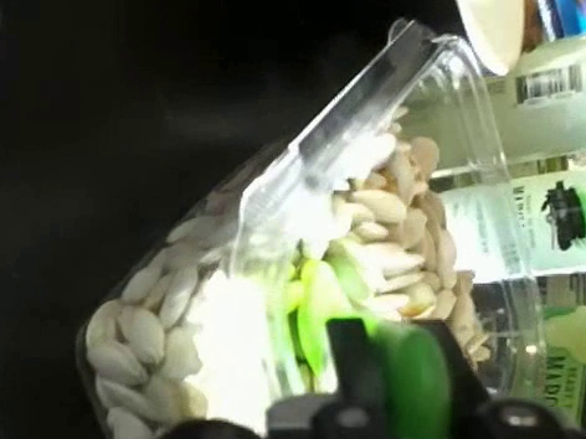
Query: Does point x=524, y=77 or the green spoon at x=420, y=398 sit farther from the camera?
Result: Point x=524, y=77, it's more distant.
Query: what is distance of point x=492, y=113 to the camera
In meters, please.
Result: It's 0.383 m away.
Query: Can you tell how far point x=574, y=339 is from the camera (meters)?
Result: Close to 0.428 m.
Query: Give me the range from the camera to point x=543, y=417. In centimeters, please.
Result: Close to 13.0 cm.
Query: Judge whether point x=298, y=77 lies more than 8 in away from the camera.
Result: Yes
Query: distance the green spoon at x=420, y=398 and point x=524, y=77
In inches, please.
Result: The distance is about 10.9 in.
